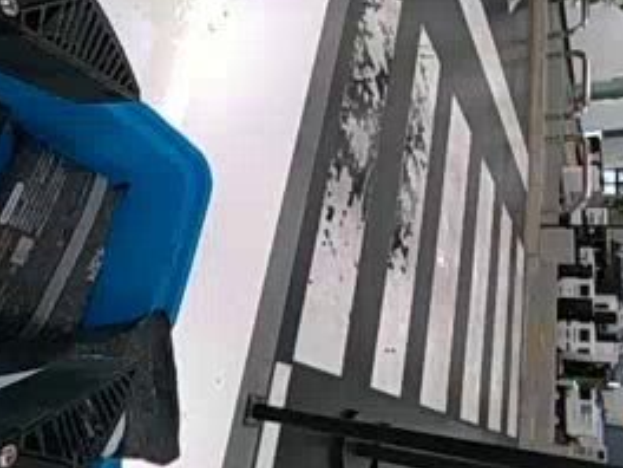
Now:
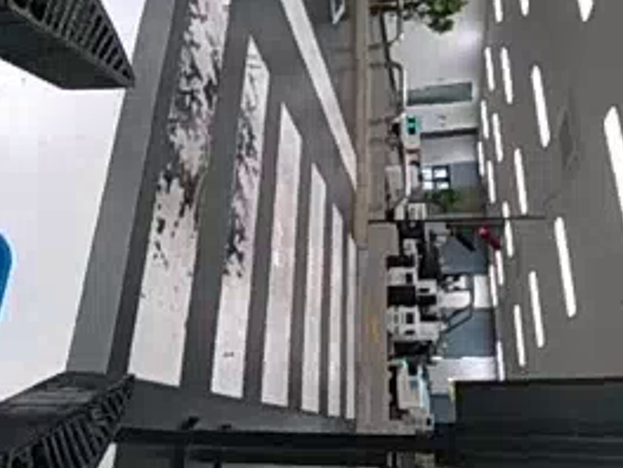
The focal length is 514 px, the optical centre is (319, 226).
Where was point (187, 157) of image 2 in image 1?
[357, 146]
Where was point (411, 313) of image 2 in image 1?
[586, 329]
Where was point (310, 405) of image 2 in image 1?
[469, 415]
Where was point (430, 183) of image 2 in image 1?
[613, 187]
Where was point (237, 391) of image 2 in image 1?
[396, 389]
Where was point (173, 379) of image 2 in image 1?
[336, 368]
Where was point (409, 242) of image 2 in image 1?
[586, 250]
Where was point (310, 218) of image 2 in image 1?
[477, 217]
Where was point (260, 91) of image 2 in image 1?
[431, 81]
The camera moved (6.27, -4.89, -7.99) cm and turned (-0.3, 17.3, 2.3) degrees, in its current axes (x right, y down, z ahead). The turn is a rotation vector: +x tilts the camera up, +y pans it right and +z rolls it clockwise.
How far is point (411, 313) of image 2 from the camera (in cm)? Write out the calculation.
Match in image 1: (586, 329)
Lens distortion: small
Without the rotation = (586, 329) rotated by (0.3, -17.3, -2.3) degrees = (414, 309)
Disparity in y = 309 - 313 = -4 px, too small to triangulate
Estimated depth ≈ 959.2 cm
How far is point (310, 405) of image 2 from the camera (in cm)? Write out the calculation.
Match in image 1: (469, 415)
Lens distortion: small
Without the rotation = (469, 415) rotated by (0.3, -17.3, -2.3) degrees = (317, 401)
Disparity in x = 317 - 310 = 7 px, too small to triangulate
Estimated depth ≈ 428.7 cm
